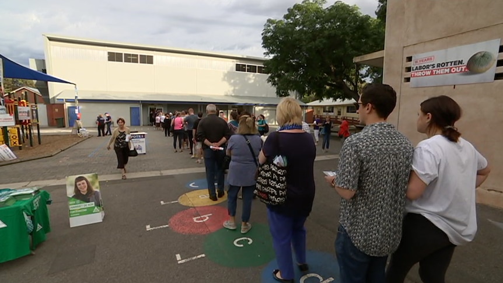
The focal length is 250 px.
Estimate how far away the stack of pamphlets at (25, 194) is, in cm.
325.4
